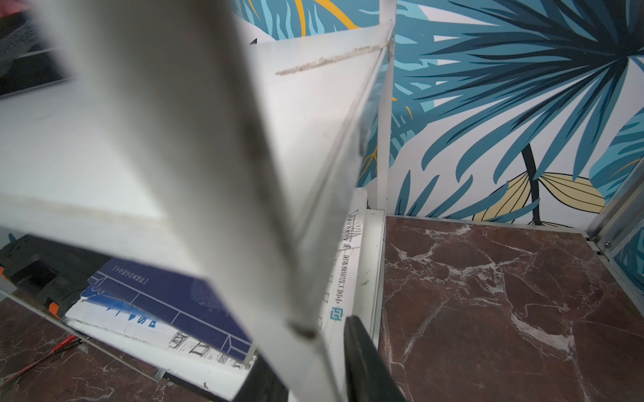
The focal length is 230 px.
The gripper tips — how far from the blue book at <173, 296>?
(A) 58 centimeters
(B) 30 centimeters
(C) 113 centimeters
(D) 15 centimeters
(D)
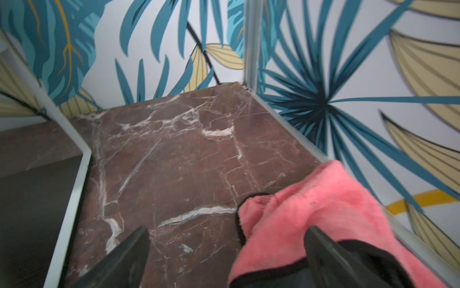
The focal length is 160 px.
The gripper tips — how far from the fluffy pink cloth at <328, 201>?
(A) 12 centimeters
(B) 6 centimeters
(A)
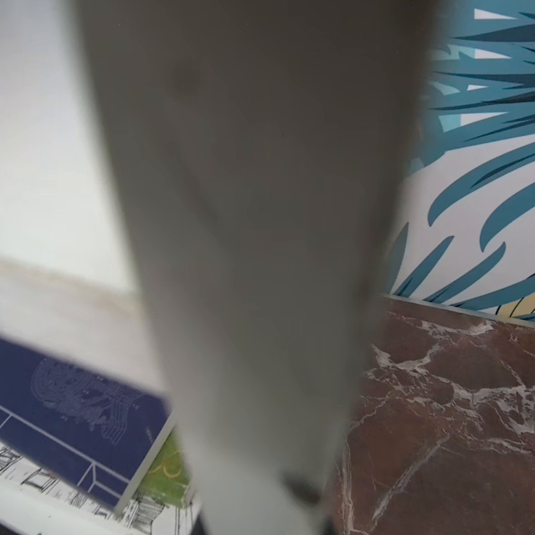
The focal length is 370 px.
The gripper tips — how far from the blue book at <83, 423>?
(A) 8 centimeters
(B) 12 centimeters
(B)
